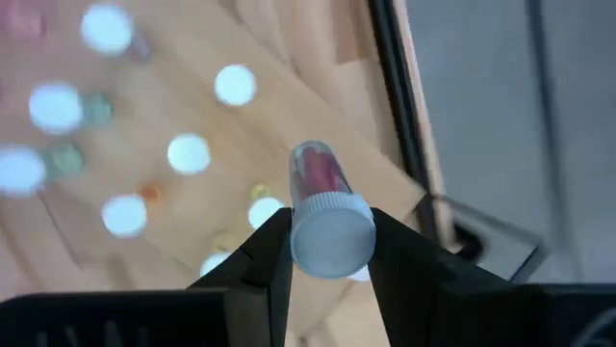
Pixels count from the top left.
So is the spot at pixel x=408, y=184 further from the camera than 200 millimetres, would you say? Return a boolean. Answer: True
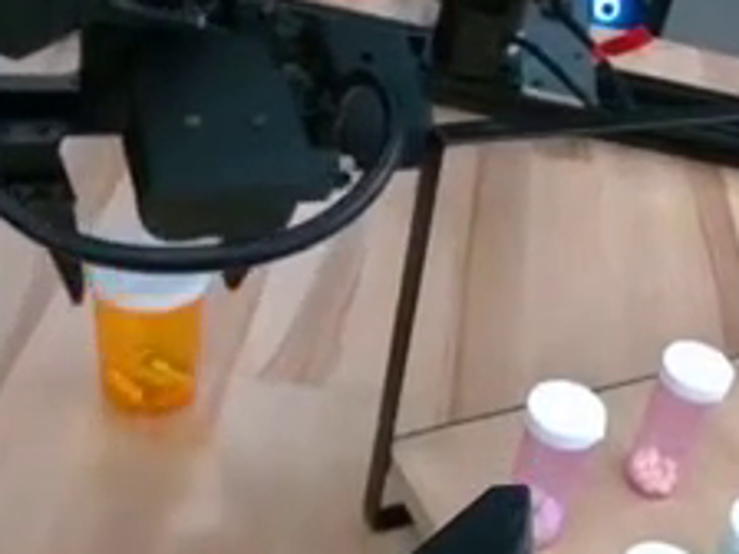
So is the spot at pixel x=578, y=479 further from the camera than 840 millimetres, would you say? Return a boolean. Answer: False
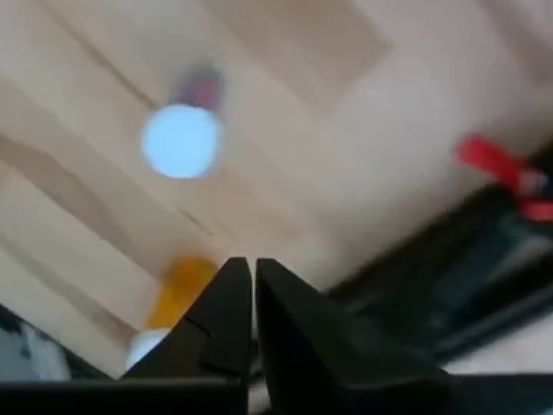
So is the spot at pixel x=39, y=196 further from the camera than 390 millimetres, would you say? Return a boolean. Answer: False
